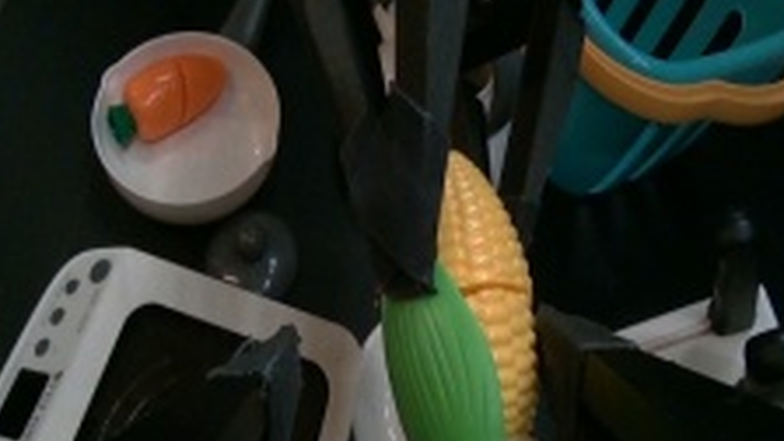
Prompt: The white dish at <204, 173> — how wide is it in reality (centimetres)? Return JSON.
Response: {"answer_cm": 11.2}

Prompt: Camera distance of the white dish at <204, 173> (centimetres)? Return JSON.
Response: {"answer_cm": 34.7}

